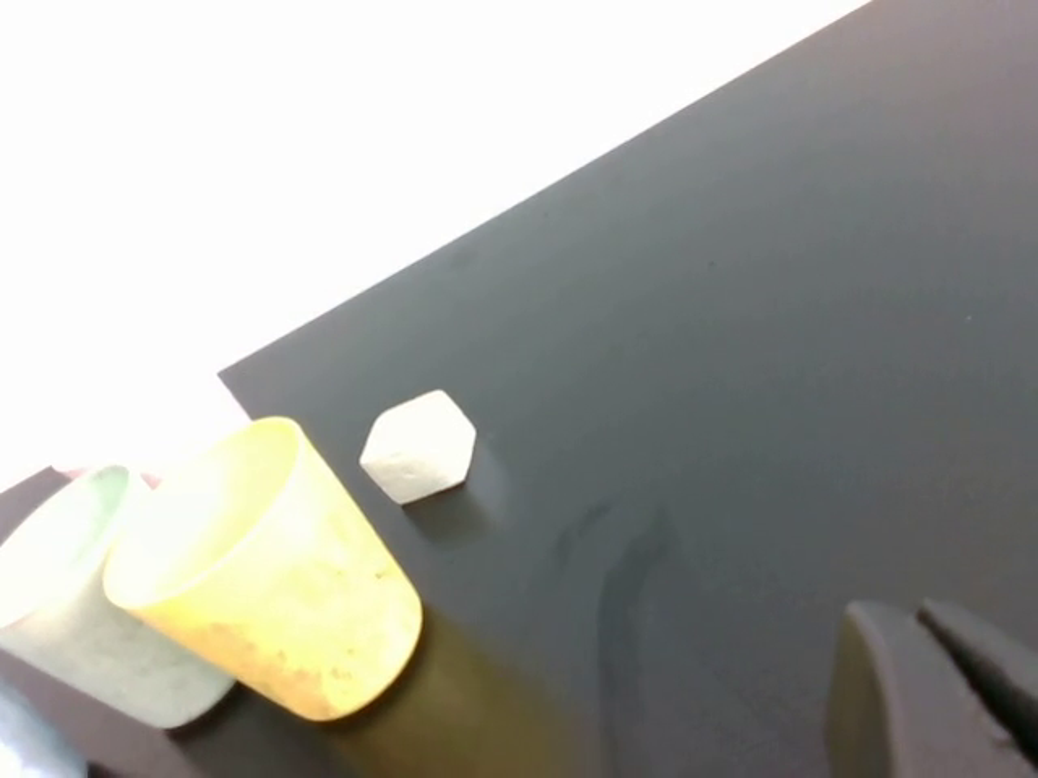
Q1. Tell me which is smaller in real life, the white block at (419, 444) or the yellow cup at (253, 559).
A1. white block

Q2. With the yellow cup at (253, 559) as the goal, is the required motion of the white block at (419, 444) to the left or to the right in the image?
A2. left

